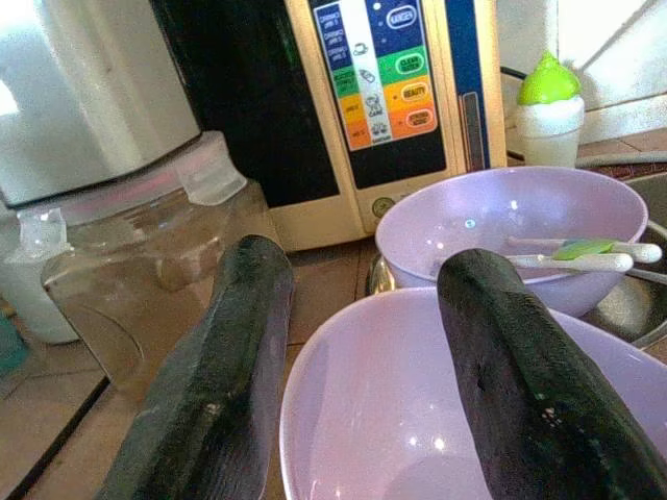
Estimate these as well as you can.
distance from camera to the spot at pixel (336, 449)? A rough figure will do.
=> The depth is 16 cm.
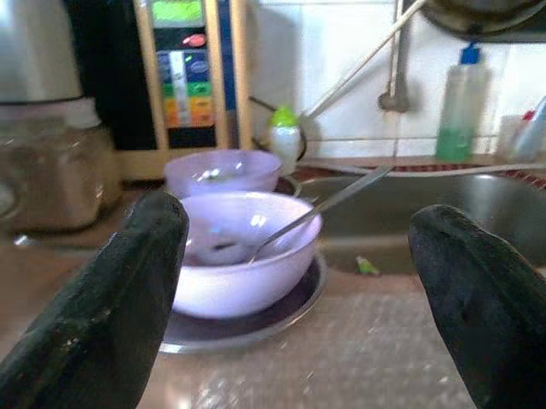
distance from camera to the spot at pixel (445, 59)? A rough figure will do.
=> The depth is 64 cm.
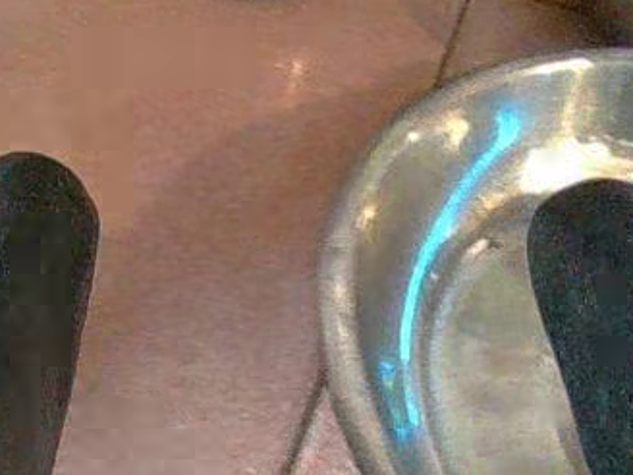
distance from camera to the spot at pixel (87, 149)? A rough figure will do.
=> The depth is 20 cm.
